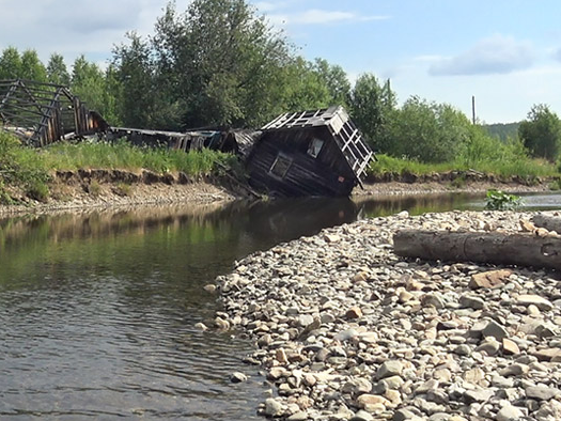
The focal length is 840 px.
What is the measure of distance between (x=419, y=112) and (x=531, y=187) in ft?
37.2

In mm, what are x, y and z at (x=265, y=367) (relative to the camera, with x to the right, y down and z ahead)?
(-195, 1942, 10422)

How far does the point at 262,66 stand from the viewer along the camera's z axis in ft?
212

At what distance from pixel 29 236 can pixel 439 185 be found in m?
44.6

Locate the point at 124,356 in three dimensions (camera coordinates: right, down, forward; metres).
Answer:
(-2.02, 1.90, 10.67)

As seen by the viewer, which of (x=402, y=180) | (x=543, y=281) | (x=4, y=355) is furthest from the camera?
(x=402, y=180)

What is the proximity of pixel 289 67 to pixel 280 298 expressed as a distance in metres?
54.2

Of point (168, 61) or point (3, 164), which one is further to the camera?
point (168, 61)

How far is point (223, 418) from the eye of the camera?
8430mm

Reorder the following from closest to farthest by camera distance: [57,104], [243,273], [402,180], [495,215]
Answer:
[243,273], [495,215], [57,104], [402,180]

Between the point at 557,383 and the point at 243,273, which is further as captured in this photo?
the point at 243,273

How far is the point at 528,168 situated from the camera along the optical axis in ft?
237

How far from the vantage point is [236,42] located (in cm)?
6480

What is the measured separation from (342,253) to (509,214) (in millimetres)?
10469

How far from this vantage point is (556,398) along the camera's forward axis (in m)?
8.25

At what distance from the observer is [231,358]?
35.6 feet

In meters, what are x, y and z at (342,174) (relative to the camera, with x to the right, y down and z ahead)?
(3.71, -2.20, 52.92)

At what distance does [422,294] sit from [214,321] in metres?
3.13

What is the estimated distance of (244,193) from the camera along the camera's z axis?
52.2 metres

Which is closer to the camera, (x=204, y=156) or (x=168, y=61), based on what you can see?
(x=204, y=156)

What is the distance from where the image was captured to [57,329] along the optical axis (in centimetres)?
1217

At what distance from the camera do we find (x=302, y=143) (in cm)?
5206

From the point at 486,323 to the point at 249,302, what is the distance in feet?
15.4
